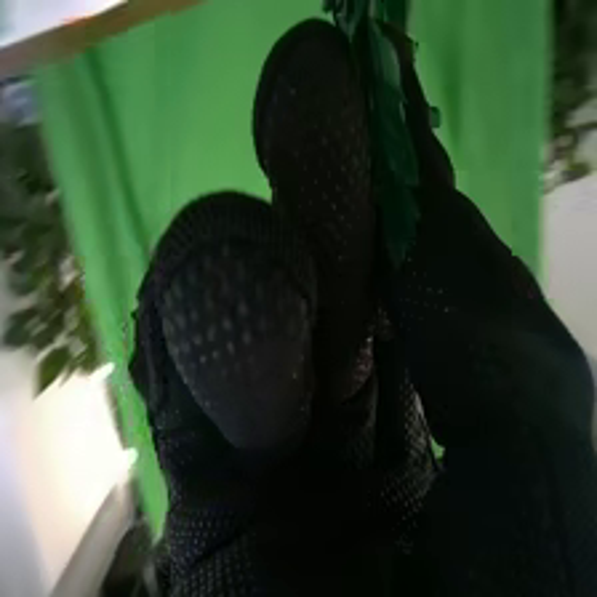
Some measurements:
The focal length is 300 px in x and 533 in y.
The z-distance from the camera to the spot at pixel (x=105, y=507) is 9.8 ft.
Measured from the camera, the spot at pixel (x=115, y=523) is 10.1 ft away.
Along the camera's viewing axis, the spot at pixel (x=510, y=198) is 3.9 ft out.
Relative to the camera, the spot at pixel (x=33, y=531) sits at a depth of 7.8 ft.
From the look of it, the spot at pixel (x=1, y=251) is 7.1 ft from the camera.
The estimated distance from the spot at pixel (x=33, y=531) to the spot at pixel (x=121, y=505) is 2.8 ft.
The range from the camera to the spot at pixel (x=129, y=542) is 10.0 ft.
